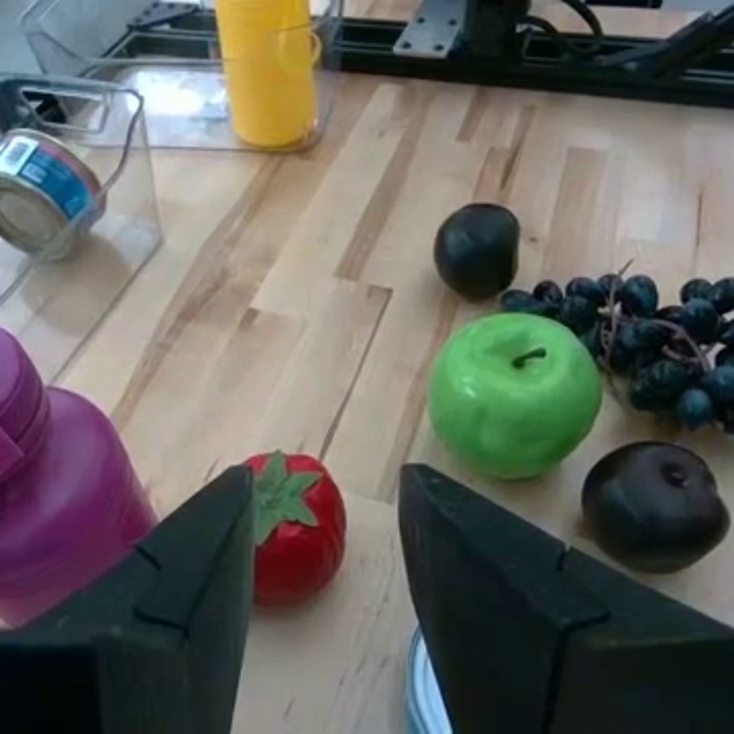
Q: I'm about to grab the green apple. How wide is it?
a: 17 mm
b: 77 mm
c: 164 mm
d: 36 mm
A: b: 77 mm
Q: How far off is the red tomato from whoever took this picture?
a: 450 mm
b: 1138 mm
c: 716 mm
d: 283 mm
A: d: 283 mm
